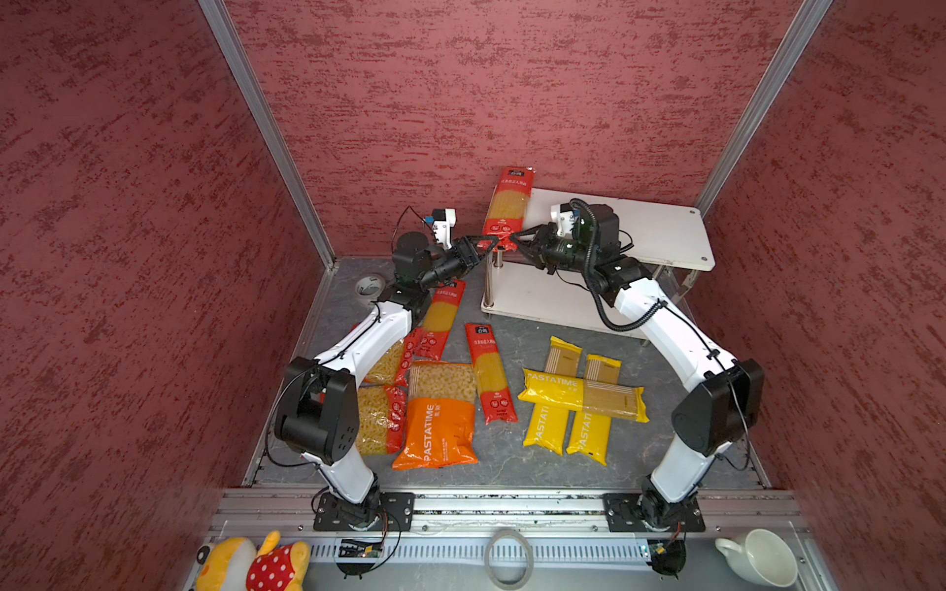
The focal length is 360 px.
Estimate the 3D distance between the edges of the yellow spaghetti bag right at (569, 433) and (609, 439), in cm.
9.8
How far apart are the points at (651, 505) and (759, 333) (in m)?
0.514
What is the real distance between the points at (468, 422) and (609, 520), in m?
0.359
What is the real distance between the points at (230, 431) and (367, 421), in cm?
29.4
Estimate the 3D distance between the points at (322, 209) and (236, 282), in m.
0.391
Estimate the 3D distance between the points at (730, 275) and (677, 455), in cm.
61.7
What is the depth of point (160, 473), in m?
0.624
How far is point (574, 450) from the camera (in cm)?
82.2
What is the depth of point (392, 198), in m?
1.073
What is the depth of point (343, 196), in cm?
107.3
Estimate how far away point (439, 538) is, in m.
0.732
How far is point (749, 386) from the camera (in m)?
0.464
